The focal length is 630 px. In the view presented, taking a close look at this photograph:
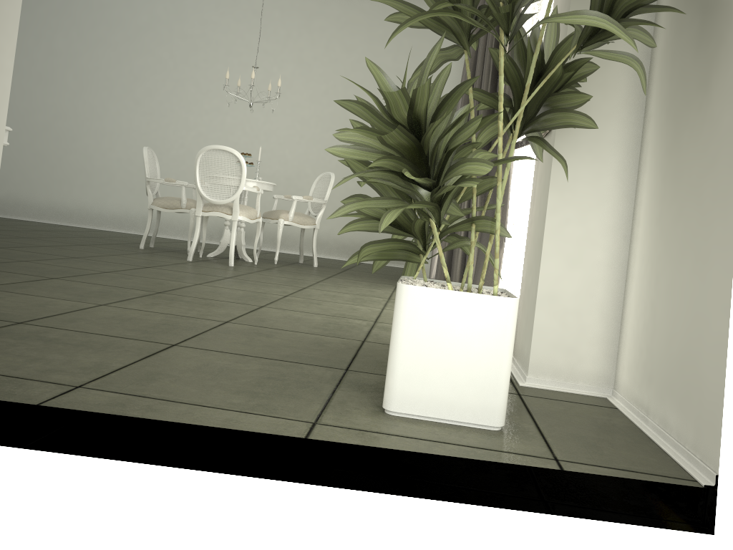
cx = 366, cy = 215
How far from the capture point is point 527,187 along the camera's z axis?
456 centimetres

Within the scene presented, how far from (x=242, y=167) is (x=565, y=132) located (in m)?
3.81

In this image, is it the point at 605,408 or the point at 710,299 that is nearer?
the point at 710,299

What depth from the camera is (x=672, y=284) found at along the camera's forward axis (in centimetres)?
182

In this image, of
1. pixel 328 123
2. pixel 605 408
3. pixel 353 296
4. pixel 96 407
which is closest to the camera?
pixel 96 407

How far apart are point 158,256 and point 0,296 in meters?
3.08

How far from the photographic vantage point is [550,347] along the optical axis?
227cm

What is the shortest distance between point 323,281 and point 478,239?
2.81m

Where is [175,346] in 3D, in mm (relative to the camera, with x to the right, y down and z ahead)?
(-670, 458, 2211)

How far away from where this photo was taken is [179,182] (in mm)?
6412

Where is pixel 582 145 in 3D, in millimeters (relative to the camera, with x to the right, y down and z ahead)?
(778, -253, 2278)

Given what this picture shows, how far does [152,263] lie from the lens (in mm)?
5100

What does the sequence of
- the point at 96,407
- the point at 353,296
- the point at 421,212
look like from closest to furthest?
1. the point at 96,407
2. the point at 421,212
3. the point at 353,296

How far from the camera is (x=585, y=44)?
1.80m

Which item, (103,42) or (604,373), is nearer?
(604,373)

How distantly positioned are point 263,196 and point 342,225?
47.3 inches

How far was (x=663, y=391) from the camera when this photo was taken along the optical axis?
1.80m

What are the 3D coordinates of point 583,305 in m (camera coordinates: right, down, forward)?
(0.77, 0.32, 2.26)

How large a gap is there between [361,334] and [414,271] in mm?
906

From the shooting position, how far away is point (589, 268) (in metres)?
2.26

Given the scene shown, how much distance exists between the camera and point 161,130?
9.10m

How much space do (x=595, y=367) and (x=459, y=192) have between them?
881 mm

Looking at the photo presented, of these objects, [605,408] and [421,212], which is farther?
[605,408]
